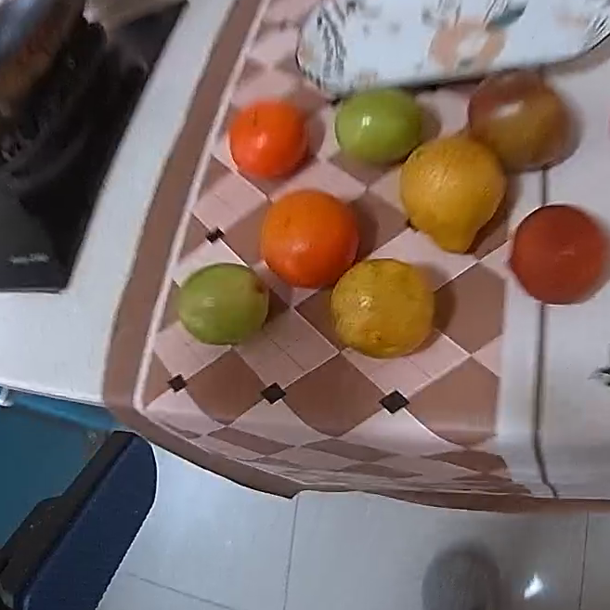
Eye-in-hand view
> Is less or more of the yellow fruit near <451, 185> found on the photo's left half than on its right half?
Less
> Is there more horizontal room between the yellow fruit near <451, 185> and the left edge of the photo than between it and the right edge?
Yes
